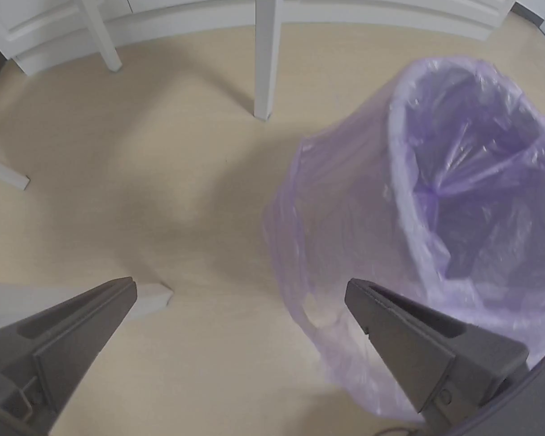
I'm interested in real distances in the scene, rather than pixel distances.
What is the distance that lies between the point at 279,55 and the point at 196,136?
27.2cm

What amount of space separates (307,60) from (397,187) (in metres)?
0.457

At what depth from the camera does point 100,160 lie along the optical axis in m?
0.332

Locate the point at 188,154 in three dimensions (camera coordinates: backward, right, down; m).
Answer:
(-0.350, -0.135, -0.100)

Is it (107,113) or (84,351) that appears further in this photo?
(107,113)

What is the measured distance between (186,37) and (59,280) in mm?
579

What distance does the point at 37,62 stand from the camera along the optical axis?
33.4 cm

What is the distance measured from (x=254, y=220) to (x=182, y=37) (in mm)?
477

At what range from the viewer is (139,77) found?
1.256ft

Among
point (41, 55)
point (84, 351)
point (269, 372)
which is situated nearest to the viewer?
point (84, 351)

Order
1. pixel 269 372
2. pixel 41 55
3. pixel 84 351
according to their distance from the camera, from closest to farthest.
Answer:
pixel 84 351 → pixel 269 372 → pixel 41 55

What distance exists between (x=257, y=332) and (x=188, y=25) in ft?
2.091

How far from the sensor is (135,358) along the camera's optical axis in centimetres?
27.5

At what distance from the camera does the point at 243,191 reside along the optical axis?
1.135 ft

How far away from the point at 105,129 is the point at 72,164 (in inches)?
3.70

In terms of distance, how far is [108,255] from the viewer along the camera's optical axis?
302 millimetres

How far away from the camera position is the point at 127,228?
0.314m

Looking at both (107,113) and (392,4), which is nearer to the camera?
(107,113)

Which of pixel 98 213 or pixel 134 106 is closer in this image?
pixel 98 213

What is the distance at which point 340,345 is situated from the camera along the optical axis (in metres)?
0.309

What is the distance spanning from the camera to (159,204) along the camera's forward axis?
1.076ft

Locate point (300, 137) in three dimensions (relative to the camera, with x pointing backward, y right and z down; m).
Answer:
(-0.378, 0.050, -0.135)

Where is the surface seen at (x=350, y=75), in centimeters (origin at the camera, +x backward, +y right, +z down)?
(-42.9, 17.7, -29.5)
